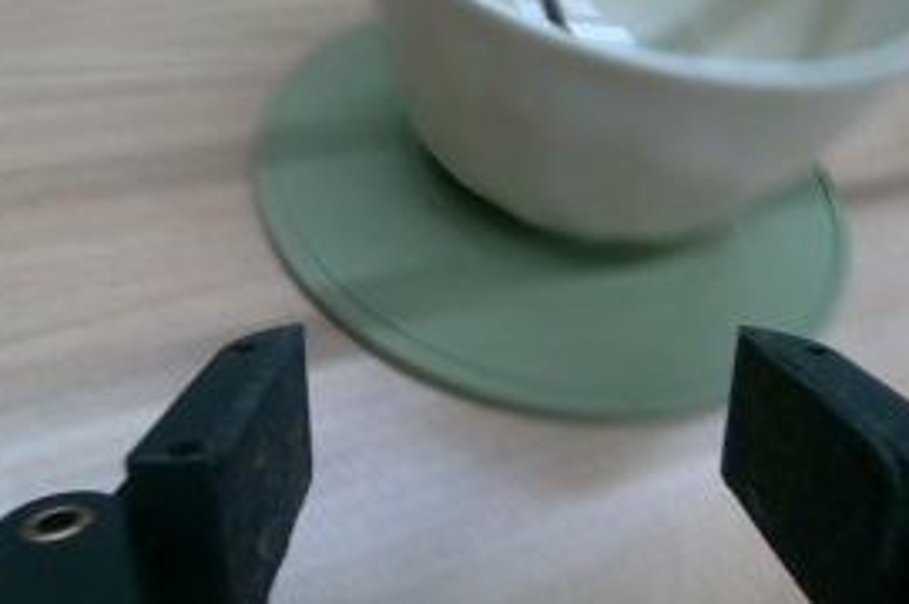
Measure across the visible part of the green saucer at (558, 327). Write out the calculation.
Physical size ≈ 14.0 cm
Edges: (256, 159), (806, 333)
Apparent size = √((806 − 256)² + (333 − 159)²) = 577 px
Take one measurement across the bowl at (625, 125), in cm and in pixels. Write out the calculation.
Physical size ≈ 8.7 cm
Edges: (404, 88), (880, 88)
Apparent size = 880 − 404 = 476 px
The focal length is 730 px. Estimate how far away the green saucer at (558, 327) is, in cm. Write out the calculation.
Distance from the camera = focal length × physical size / apparent size = 730 × 14.0 / 577 = 17.7 cm
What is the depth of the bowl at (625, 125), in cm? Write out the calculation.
Distance from the camera = focal length × physical size / apparent size = 730 × 8.7 / 476 = 13.3 cm
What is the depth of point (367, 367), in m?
0.16
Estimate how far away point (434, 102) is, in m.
0.14
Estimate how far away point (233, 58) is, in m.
0.21
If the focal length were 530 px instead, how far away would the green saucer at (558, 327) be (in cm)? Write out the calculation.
Distance from the camera = focal length × physical size / apparent size = 530 × 14.0 / 577 = 12.9 cm
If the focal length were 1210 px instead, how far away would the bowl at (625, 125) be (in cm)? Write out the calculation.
Distance from the camera = focal length × physical size / apparent size = 1210 × 8.7 / 476 = 22.1 cm
